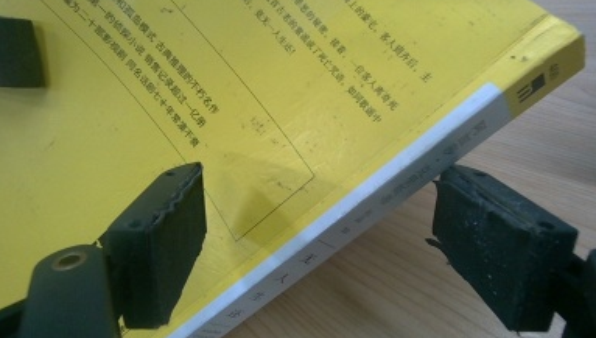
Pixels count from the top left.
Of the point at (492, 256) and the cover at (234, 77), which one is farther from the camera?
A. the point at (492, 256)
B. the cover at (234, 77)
B. the cover at (234, 77)
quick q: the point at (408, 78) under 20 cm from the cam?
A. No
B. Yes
B. Yes
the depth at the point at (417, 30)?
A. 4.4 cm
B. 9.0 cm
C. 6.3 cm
B. 9.0 cm
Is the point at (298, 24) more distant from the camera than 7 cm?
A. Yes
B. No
A. Yes
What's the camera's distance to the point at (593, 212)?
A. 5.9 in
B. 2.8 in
A. 5.9 in
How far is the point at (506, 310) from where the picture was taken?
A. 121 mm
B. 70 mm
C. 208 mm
B. 70 mm
